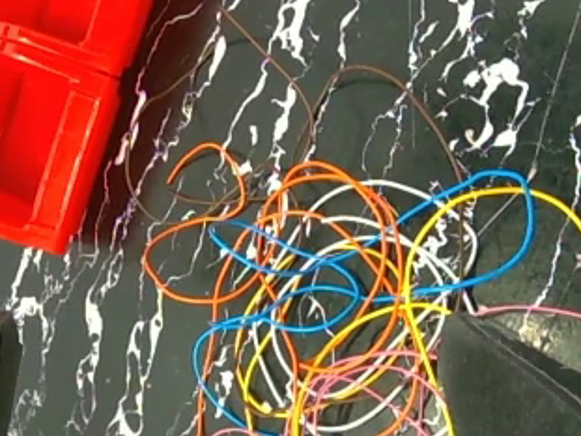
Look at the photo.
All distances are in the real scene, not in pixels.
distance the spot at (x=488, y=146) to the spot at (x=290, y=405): 156 mm.
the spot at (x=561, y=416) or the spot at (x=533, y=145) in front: The spot at (x=561, y=416).
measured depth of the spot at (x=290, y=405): 366 mm.
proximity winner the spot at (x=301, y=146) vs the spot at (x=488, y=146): The spot at (x=488, y=146).
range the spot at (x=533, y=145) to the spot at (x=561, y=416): 235 mm.
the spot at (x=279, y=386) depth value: 374 mm.
